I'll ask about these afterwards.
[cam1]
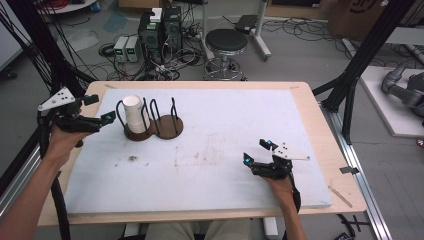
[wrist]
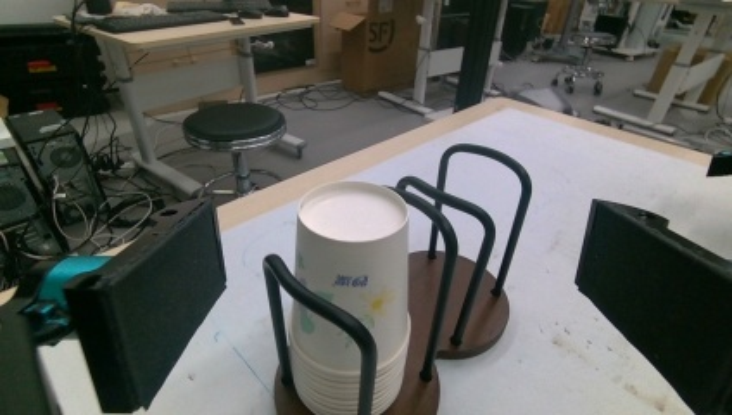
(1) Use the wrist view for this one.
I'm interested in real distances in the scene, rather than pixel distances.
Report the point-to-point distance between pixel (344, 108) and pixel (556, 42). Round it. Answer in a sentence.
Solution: The distance from pixel (344, 108) to pixel (556, 42) is 2.6 m.
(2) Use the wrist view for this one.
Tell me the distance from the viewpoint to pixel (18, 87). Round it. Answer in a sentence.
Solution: The camera depth at pixel (18, 87) is 1.9 m.
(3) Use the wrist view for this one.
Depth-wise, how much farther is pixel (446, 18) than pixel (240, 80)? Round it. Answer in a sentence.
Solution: Behind pixel (240, 80), at a greater camera distance, sits pixel (446, 18), by 0.6 m.
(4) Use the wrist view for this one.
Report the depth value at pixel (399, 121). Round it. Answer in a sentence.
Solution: From the lens, pixel (399, 121) is about 2.3 m away.
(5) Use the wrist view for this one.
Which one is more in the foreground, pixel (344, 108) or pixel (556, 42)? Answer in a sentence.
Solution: Between pixel (344, 108) and pixel (556, 42), the one more in the foreground is pixel (344, 108).
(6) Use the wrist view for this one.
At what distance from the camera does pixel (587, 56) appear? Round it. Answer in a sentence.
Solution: Looking through the camera, pixel (587, 56) is about 3.3 m away.
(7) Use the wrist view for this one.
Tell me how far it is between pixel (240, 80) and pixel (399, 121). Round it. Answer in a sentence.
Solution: Pixel (240, 80) and pixel (399, 121) are 0.9 m apart.
